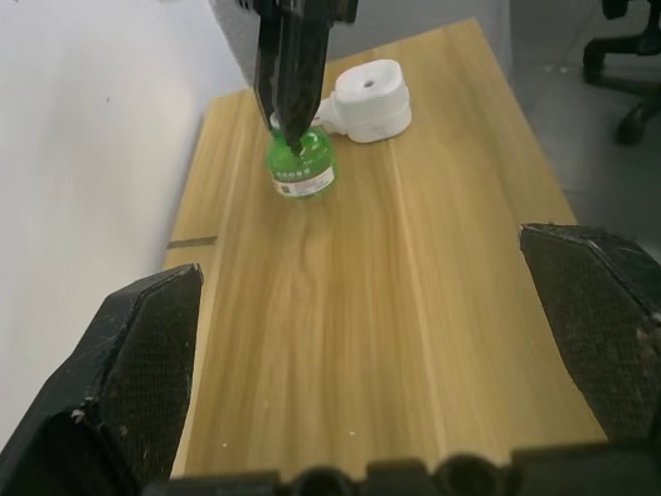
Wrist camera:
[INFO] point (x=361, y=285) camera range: 33.0 cm.
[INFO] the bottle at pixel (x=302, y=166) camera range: 36.2 cm.
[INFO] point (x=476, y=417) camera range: 25.8 cm.
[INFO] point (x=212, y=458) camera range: 28.1 cm.
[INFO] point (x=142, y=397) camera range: 7.1 cm.
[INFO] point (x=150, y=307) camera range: 7.8 cm.
